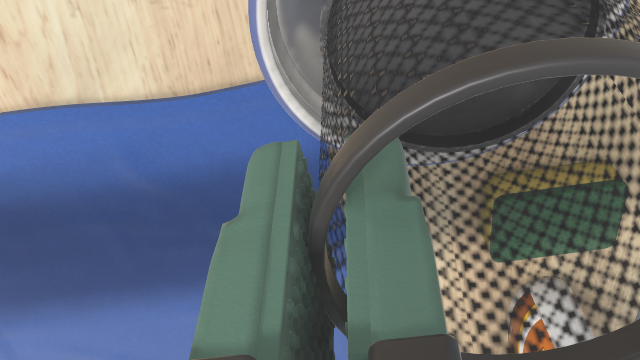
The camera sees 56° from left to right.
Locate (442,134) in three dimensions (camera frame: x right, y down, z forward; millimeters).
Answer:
(42, -16, 206)

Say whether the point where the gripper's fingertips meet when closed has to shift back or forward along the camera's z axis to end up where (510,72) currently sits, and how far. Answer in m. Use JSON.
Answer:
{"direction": "back", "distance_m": 0.047}

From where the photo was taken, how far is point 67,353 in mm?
539

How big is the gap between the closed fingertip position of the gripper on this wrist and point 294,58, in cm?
10.7

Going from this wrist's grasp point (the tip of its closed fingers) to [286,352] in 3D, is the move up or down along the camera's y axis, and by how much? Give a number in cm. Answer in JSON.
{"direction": "down", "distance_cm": 1.9}

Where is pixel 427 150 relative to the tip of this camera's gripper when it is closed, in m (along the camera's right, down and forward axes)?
(0.032, -0.015, 0.071)

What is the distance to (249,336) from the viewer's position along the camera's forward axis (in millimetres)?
84

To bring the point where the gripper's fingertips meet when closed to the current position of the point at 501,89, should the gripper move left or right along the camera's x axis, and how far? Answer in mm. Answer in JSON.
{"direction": "right", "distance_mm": 54}

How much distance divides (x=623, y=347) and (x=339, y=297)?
0.203 feet

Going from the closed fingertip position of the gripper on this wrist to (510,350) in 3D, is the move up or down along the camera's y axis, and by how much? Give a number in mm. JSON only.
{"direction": "down", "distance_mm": 34}

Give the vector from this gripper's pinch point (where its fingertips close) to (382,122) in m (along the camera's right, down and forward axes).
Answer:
(0.005, -0.014, -0.039)

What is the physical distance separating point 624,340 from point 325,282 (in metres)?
0.07

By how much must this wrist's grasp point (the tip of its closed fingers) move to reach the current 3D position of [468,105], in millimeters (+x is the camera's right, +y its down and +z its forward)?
(45, -30, 67)

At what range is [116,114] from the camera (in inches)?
15.31

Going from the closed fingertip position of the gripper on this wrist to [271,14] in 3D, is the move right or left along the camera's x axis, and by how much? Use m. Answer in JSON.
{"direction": "left", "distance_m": 0.021}

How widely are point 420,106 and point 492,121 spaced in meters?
0.12

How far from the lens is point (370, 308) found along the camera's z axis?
3.28 inches

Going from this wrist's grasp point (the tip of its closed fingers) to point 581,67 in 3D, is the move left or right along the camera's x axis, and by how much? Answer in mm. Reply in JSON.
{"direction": "right", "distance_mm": 32}

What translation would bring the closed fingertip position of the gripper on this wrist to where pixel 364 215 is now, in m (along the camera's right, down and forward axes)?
(0.003, 0.001, -0.032)

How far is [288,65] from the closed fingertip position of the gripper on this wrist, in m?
0.10
